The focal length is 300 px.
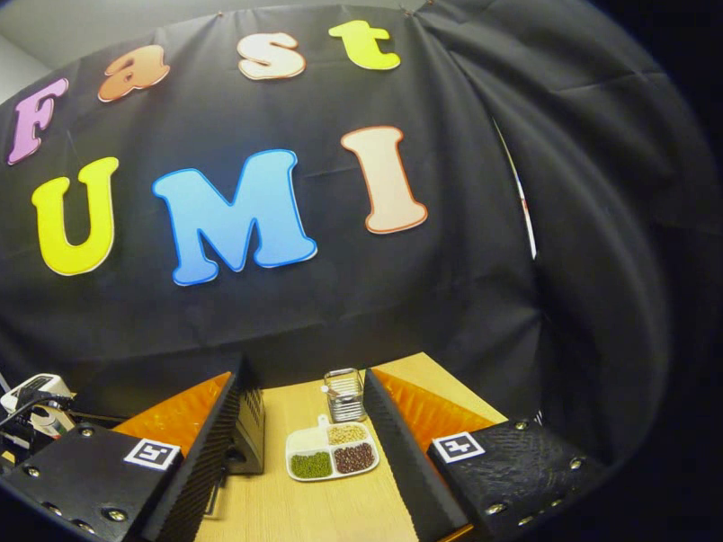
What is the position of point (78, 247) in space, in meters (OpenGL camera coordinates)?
(-0.651, 0.054, -0.423)

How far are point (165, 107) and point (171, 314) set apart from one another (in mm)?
576

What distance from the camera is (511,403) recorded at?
789 mm

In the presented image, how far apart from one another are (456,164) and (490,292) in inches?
15.65

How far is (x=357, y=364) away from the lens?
2.368ft

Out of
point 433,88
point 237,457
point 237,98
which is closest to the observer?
point 237,457

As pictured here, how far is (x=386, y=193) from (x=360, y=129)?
18.9 centimetres

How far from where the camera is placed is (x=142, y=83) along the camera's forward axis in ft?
1.362

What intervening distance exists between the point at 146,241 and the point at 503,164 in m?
0.948

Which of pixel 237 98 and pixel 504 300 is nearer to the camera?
pixel 237 98

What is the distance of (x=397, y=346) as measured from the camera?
74.8cm

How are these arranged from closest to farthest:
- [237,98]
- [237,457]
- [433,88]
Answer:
[237,457] → [237,98] → [433,88]

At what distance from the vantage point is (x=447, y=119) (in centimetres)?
66.4

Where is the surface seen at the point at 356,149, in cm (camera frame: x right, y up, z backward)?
(0.1, 31.9, -61.7)

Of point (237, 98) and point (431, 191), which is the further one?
point (431, 191)

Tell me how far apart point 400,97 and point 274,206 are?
0.481m

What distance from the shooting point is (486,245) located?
72.1 cm

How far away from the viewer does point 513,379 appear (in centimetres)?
78.7

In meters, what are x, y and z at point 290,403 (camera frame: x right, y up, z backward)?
(-0.152, -0.361, -0.604)

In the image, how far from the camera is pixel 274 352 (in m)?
0.642

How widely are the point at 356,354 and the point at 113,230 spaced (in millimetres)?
692

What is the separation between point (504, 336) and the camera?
76.7cm

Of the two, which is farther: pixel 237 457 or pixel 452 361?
pixel 452 361
